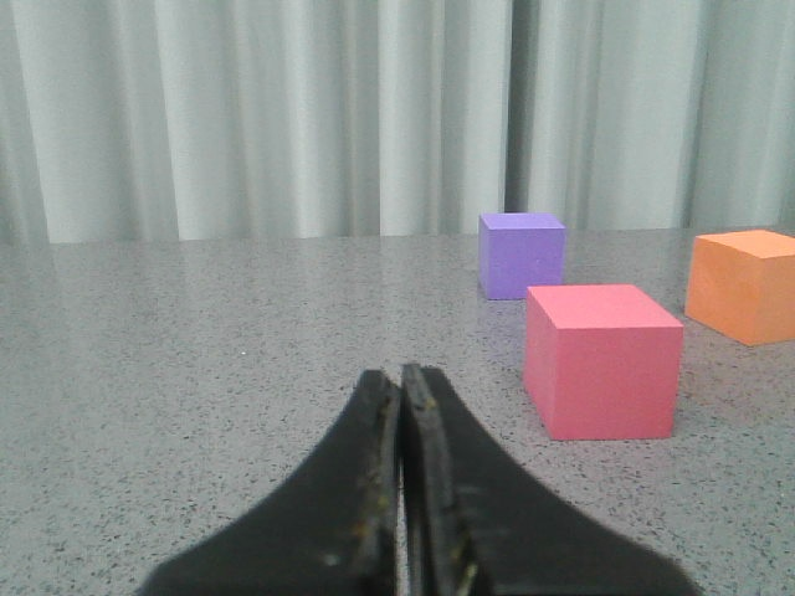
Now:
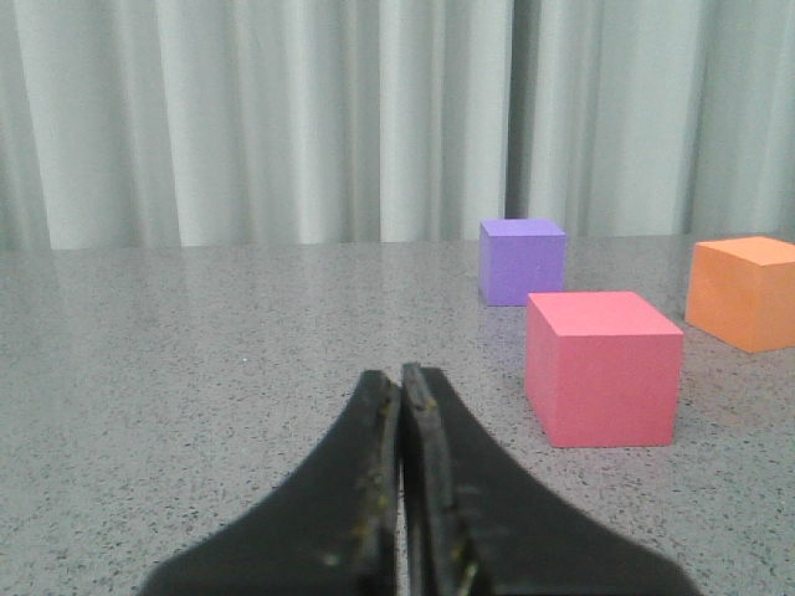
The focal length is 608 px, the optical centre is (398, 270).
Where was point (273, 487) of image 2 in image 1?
[272, 480]
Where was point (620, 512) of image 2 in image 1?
[619, 504]
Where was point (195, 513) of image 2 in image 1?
[194, 506]
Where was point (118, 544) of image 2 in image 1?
[116, 537]
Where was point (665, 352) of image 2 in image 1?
[664, 344]
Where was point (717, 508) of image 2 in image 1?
[716, 500]
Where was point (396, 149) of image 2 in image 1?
[395, 143]
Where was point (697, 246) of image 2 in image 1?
[697, 239]
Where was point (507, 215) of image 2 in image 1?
[506, 209]
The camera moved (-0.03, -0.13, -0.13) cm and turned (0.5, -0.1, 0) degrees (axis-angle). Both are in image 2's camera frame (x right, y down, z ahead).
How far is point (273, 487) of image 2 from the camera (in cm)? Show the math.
Same point in image 1: (272, 480)
Lens distortion: small
With the camera's turn undone = (272, 480) rotated by (-0.5, 0.1, 0) degrees = (273, 486)
Disparity in y = 486 - 487 = -1 px, too small to triangulate
Estimated depth ≈ 27.5 cm
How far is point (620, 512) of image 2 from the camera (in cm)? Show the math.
Same point in image 1: (619, 504)
Lens distortion: small
With the camera's turn undone = (619, 504) rotated by (-0.5, 0.1, 0) degrees = (621, 510)
Disparity in y = 510 - 512 = -2 px, too small to triangulate
Estimated depth ≈ 25.7 cm
